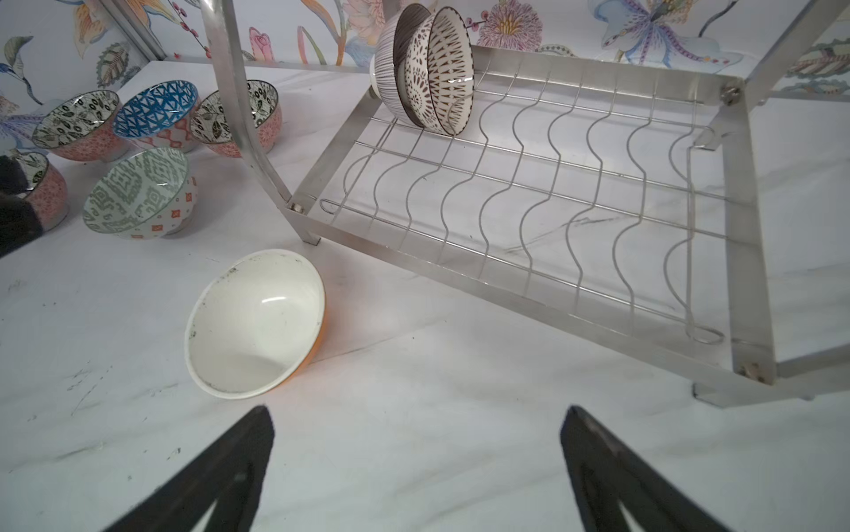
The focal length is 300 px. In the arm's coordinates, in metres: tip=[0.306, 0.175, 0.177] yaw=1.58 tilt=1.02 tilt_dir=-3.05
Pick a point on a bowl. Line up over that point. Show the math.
Bowl: at (255, 322)
Where the gripper would land: (437, 436)
Gap right in the picture: about -0.180 m
Gap up in the picture: about 0.096 m
Picture right, in the arm's axes = (cos(yaw), sin(yaw)) = (cos(1.58), sin(1.58)) = (-0.009, 1.000)
Picture up, in the arm's axes = (-sin(yaw), cos(yaw)) = (-1.000, -0.009)
Move = gap right * picture right + gap up * picture up = -0.180 * (-0.009, 1.000) + 0.096 * (-1.000, -0.009) = (-0.094, -0.181) m
Target = tip + move = (0.306, 0.175) + (-0.094, -0.181) = (0.212, -0.006) m
Length of the move = sqrt((-0.094)^2 + (-0.181)^2) = 0.204 m
Lined up before the move (within 0.02 m)? 0.204 >= 0.02, so no
